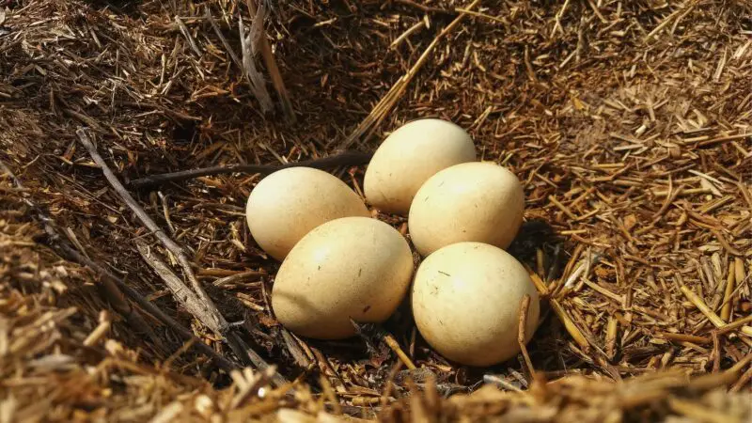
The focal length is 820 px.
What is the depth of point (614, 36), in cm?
42.6
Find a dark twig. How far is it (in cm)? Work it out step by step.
Position in the image: (180, 255)
Edge pixels: (76, 131), (275, 383)
Size in the image = sqrt((275 - 76)^2 + (383 - 131)^2) = 321 px
Physical size: about 12.5 cm
Distance from the camera = focal length * physical size / size in the image = 820 * 12.5 / 321 = 31.9 cm
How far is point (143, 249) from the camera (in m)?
0.333
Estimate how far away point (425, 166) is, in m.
0.357
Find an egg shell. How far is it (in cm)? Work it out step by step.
Position in the image: (341, 277)
Edge pixels: (277, 315), (405, 242)
Size in the image = sqrt((405 - 277)^2 + (315 - 242)^2) = 147 px
Physical size: about 5.7 cm
Distance from the camera = focal length * physical size / size in the image = 820 * 5.7 / 147 = 31.8 cm
